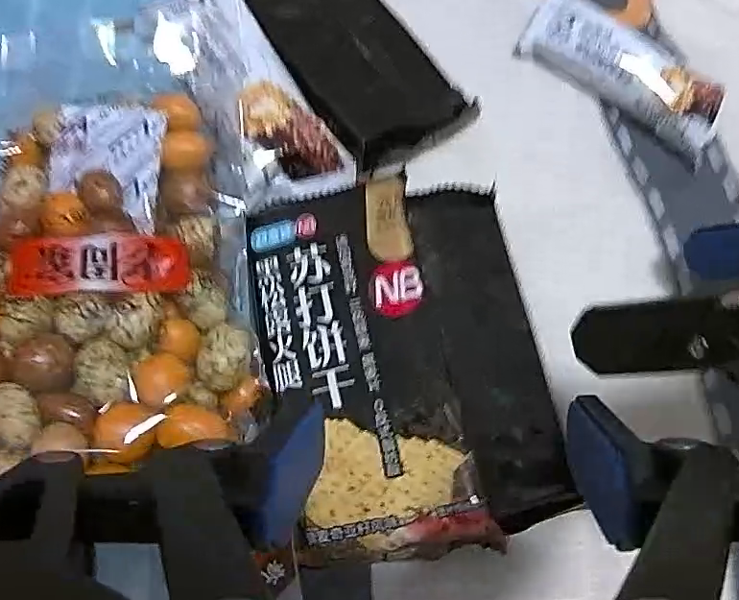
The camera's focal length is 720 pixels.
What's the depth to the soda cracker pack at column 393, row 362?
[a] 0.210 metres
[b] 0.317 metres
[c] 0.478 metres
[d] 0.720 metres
a
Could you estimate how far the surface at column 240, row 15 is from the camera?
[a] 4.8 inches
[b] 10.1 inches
b
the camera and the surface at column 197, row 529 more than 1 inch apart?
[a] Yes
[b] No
a
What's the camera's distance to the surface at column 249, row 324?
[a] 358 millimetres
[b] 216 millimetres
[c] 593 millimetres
b
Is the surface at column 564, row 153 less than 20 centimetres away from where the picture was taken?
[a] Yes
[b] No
b
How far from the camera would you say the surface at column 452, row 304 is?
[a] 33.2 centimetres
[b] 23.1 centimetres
b
